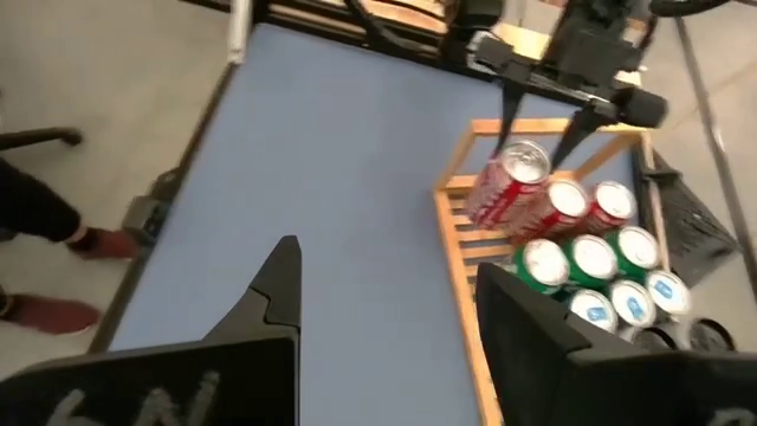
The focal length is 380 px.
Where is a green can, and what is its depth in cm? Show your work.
Position in the image: (634, 244)
Edge pixels: (625, 226), (645, 274)
Apparent size = √((645 - 625)² + (274 - 226)²) = 52 px
Actual size ≈ 6.3 cm
Distance = focal length · actual size / apparent size = 380 · 6.3 / 52 = 46.0 cm
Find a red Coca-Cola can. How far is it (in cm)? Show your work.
Position in the image: (610, 213)
Edge pixels: (591, 204), (628, 219)
Apparent size = √((628 - 591)² + (219 - 204)²) = 40 px
Actual size ≈ 4.9 cm
Distance = focal length · actual size / apparent size = 380 · 4.9 / 40 = 46.6 cm
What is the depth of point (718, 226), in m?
1.025
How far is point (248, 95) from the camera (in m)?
0.622
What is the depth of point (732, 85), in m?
2.251
